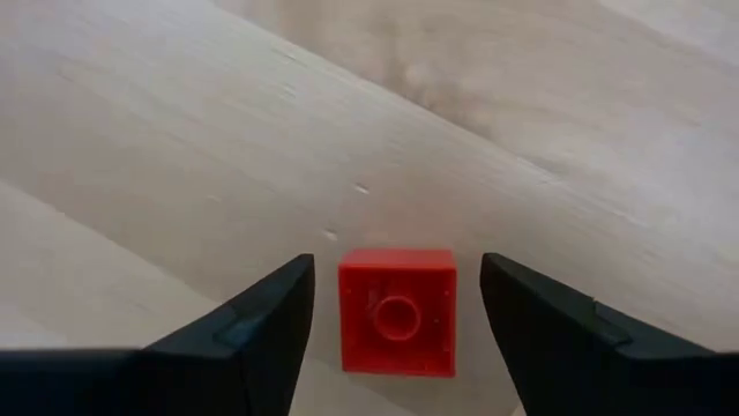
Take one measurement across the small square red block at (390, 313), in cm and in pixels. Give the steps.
True size: about 3.1 cm
Edges: (341, 313), (454, 313)
Size in pixels = 454 - 341 = 113 px
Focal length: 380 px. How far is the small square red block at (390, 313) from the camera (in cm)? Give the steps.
Depth = focal length * true size / size in pixels = 380 * 3.1 / 113 = 10.4 cm
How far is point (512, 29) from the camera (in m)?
0.11
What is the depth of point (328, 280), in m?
0.13
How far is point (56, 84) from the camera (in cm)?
13.6
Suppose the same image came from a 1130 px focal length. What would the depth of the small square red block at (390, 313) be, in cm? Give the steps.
Depth = focal length * true size / size in pixels = 1130 * 3.1 / 113 = 31.0 cm
